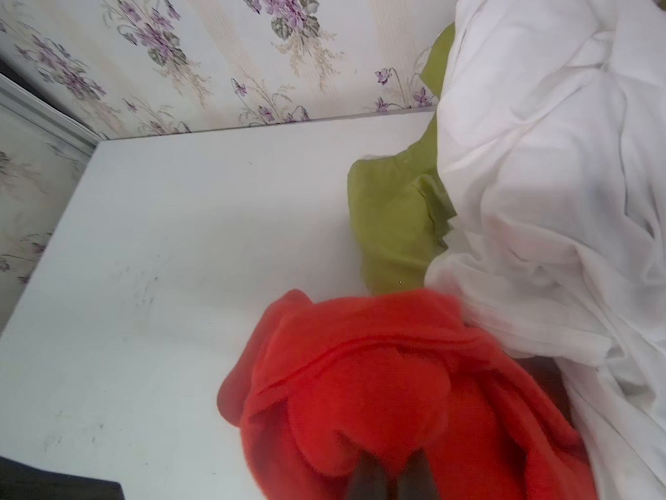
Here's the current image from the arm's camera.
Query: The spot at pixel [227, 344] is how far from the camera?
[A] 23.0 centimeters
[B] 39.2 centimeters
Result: B
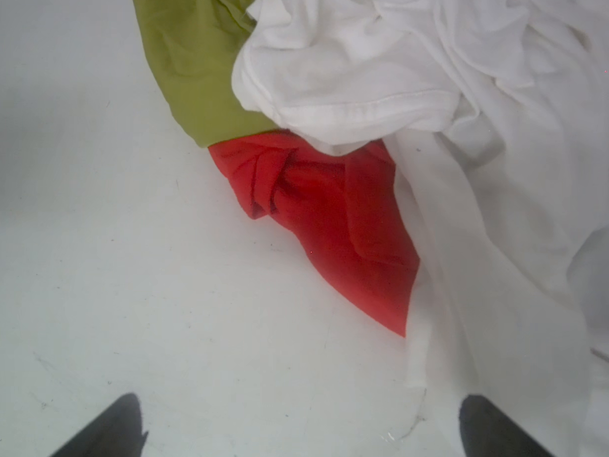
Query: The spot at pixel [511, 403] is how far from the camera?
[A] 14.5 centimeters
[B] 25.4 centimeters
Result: A
